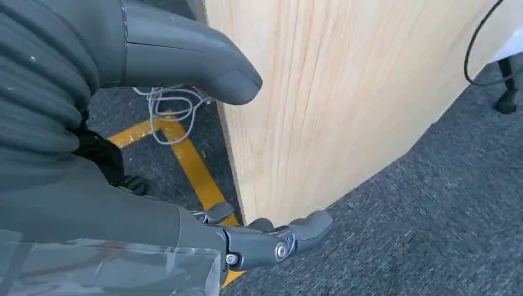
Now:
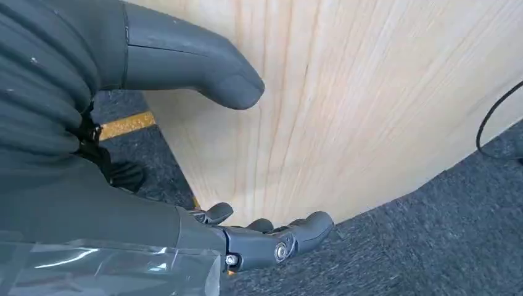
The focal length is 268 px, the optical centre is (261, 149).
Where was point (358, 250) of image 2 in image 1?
[369, 215]
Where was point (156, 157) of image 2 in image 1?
[153, 167]
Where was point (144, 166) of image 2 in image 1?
[143, 177]
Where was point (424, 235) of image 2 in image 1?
[426, 189]
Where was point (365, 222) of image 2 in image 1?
[370, 188]
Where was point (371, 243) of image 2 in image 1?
[380, 206]
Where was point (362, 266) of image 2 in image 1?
[376, 229]
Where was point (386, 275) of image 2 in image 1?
[400, 233]
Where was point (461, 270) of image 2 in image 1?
[466, 214]
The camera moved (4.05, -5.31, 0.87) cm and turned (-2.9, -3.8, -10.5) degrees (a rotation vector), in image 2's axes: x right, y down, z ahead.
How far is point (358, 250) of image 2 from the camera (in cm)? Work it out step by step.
In image 1: (369, 215)
Lens distortion: small
With the camera's turn undone = (369, 215) rotated by (2.9, 3.8, 10.5) degrees = (376, 223)
Disparity in y = 223 - 250 = -27 px
Pixels from centre = 223 - 149 = 74 px
Depth = (focal length · move down - pixels from centre · move ahead) / disparity = (268 · (-5.31) - 74 · 0.87) / (-27) = (-1423.08 - 64.38) / (-27) = -1487.46 / (-27) = 55.1 cm
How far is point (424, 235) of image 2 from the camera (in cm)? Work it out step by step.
In image 1: (426, 189)
Lens distortion: small
With the camera's turn undone = (426, 189) rotated by (2.9, 3.8, 10.5) degrees = (440, 209)
Disparity in y = 209 - 235 = -26 px
Pixels from centre = 209 - 149 = 60 px
Depth = (focal length · move down - pixels from centre · move ahead) / disparity = (268 · (-5.31) - 60 · 0.87) / (-26) = (-1423.08 - 52.2) / (-26) = -1475.28 / (-26) = 56.7 cm
